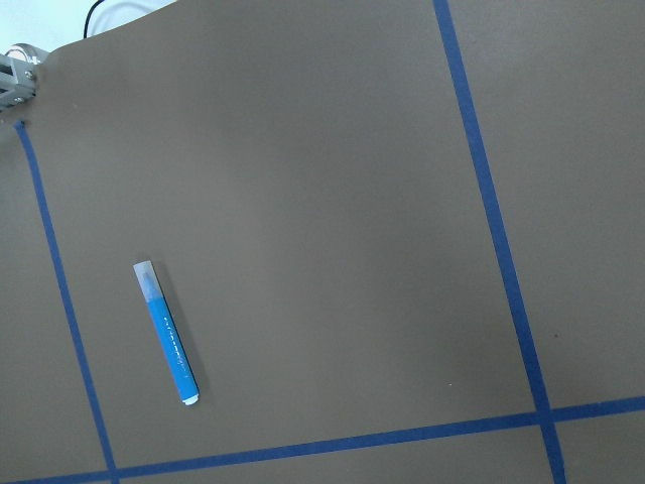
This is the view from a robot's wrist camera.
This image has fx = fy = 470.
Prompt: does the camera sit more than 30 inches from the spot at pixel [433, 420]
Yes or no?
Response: no

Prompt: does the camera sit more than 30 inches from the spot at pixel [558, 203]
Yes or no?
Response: no

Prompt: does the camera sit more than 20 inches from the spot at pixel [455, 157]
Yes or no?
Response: no

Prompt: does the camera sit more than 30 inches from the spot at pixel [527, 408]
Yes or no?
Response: no

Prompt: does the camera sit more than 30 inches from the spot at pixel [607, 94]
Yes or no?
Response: no

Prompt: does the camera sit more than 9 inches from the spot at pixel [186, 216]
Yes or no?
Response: yes

